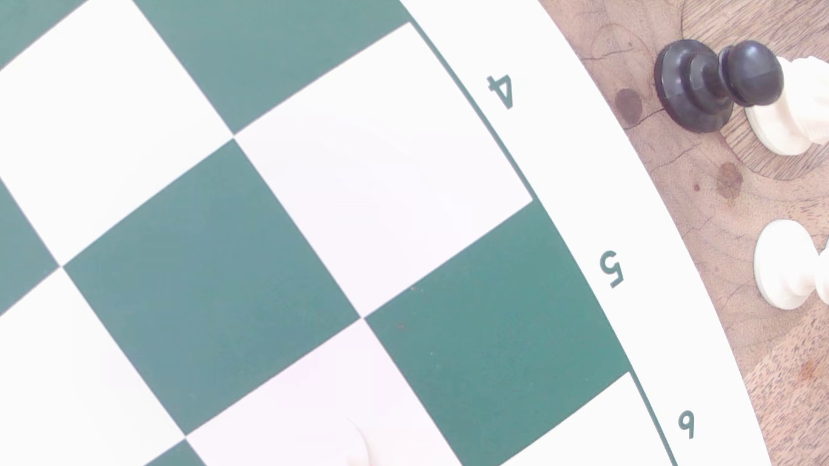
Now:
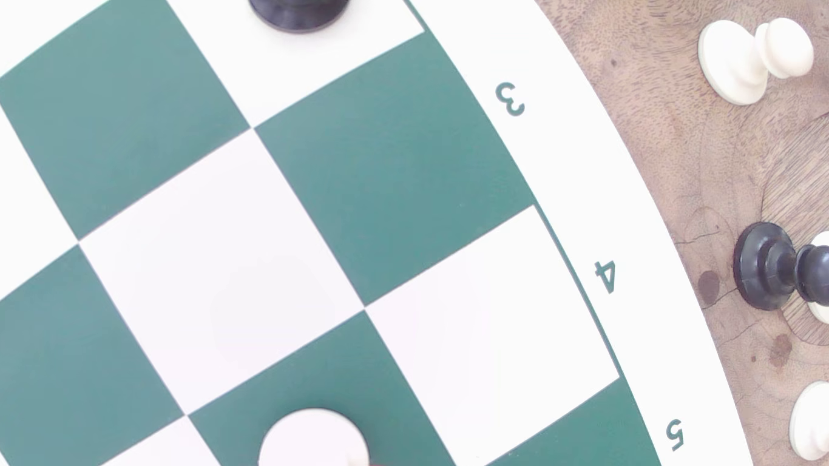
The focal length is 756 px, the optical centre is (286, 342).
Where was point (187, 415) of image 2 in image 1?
[63, 267]
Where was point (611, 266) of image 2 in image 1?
[506, 80]
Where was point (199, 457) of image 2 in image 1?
[78, 311]
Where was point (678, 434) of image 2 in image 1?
[616, 268]
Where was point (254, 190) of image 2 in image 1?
[119, 36]
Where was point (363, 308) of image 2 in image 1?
[234, 137]
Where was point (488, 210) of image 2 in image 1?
[360, 31]
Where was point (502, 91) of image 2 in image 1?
out of view
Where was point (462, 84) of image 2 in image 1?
out of view
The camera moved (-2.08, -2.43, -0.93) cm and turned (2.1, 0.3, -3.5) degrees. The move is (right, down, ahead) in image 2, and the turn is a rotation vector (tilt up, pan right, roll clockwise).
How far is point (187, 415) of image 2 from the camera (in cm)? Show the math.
Match in image 1: (63, 267)
Lens distortion: too large to triangulate
Estimated depth ≈ 13.6 cm
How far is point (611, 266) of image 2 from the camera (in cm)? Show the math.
Match in image 1: (506, 80)
Lens distortion: too large to triangulate
Estimated depth ≈ 12.9 cm
